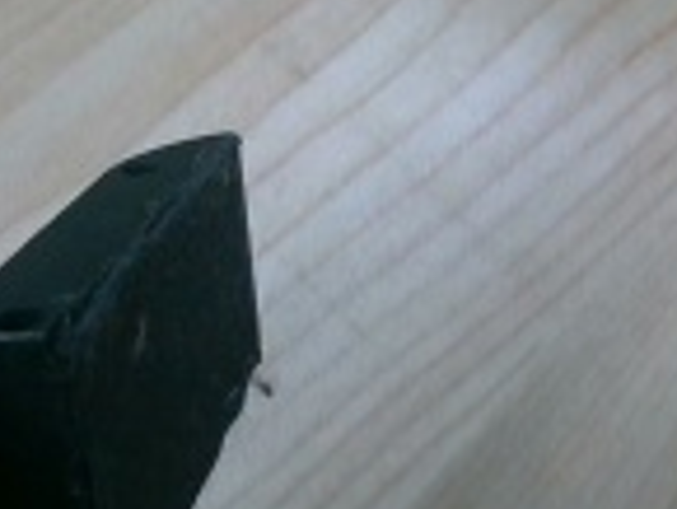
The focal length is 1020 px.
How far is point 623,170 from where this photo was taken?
0.466 ft

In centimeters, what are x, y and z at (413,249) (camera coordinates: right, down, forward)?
(1.1, -0.1, 14.4)

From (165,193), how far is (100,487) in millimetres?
28

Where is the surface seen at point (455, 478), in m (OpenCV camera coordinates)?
(0.015, 0.029, 0.131)

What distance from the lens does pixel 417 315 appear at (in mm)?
140

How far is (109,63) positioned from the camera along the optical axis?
0.169m

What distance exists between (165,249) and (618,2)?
9.3 centimetres

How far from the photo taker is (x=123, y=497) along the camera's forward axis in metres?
0.083

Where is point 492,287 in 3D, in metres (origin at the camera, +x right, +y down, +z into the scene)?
(0.022, 0.005, 0.139)

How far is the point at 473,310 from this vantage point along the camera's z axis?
13.9 cm

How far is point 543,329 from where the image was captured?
0.135 m

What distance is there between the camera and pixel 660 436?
126mm

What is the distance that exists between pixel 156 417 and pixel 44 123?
0.090 metres

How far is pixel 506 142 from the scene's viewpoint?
0.485 ft

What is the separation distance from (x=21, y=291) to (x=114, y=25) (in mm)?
99

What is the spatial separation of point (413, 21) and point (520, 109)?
0.024 metres

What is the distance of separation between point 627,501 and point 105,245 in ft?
0.241

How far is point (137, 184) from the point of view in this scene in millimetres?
99
